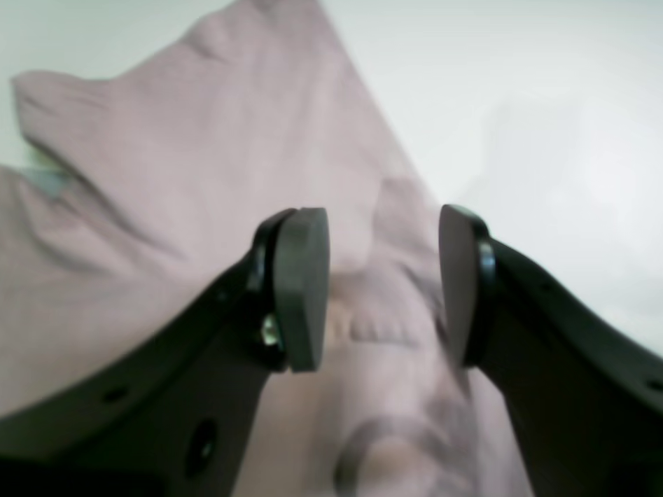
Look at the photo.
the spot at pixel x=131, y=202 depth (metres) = 0.23
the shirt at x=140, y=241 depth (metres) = 0.23
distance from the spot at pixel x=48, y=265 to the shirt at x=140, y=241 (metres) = 0.05
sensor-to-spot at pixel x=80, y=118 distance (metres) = 0.25
